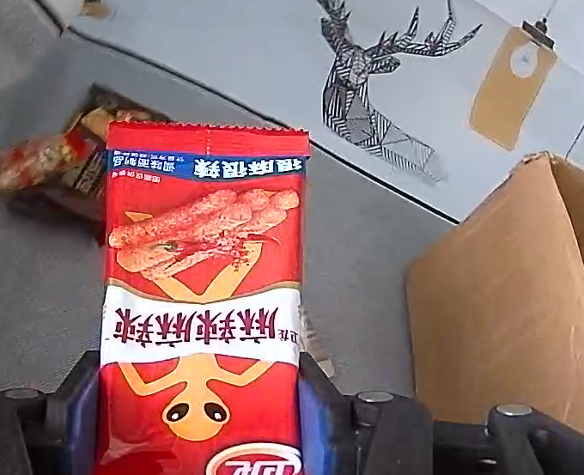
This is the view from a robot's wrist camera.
What is the true 3D distance from the deer-print cloth located at (x=390, y=25) to the red snack packet located at (x=201, y=316), in cm? Number only.
46.2
Is the deer-print cloth located at (x=390, y=25) more remote from the camera than the red snack packet located at (x=201, y=316)?
Yes.
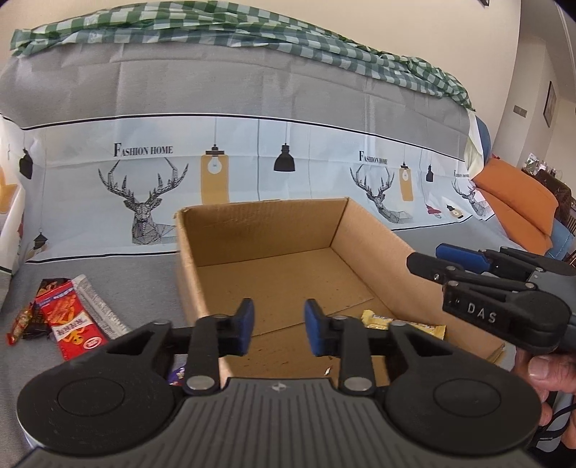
What is the true 3D distance from the red snack packet located at (x=70, y=320) to the cardboard box located at (x=259, y=230), in cm? Number only.
29.1
Is the red snack packet located at (x=70, y=320) more remote from the camera than the cardboard box located at (x=259, y=230)?
No.
